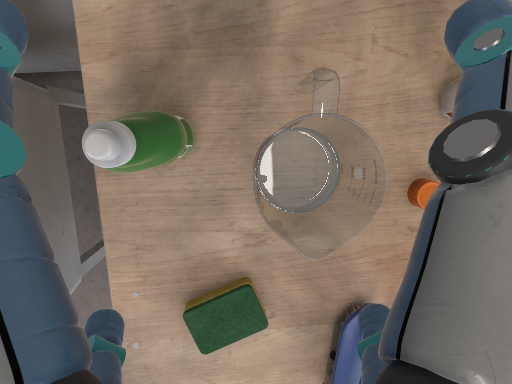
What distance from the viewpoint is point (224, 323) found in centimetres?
44.1

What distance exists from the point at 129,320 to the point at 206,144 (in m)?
0.255

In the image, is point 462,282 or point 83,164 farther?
point 83,164

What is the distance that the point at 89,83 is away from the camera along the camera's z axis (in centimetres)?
41.3

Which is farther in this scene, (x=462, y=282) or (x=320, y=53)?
(x=320, y=53)

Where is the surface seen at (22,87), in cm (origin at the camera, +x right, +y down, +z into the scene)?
(-40.6, -18.2, 60.7)

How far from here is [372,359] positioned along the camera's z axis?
4.94 inches

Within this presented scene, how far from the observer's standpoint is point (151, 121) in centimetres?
27.2

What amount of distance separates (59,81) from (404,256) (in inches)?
49.55

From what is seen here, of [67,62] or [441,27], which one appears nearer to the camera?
[441,27]

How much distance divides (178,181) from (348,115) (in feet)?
0.756

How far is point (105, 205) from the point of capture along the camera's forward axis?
43.7cm

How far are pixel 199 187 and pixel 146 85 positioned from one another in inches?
5.42

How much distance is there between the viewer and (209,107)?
42.8 cm

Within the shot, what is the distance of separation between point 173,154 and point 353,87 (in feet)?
0.844

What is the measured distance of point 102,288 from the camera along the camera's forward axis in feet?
4.455

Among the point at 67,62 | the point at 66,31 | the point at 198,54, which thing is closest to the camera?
the point at 198,54

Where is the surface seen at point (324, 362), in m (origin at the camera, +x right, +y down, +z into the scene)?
(0.097, 0.242, 0.496)

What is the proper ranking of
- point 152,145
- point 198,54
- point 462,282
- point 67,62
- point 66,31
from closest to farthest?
1. point 462,282
2. point 152,145
3. point 198,54
4. point 66,31
5. point 67,62

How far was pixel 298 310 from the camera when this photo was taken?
18.91 inches

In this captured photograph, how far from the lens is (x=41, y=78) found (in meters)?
1.220

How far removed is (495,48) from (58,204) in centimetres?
78.5

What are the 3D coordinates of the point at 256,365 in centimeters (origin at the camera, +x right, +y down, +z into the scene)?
(0.1, 24.3, 48.9)
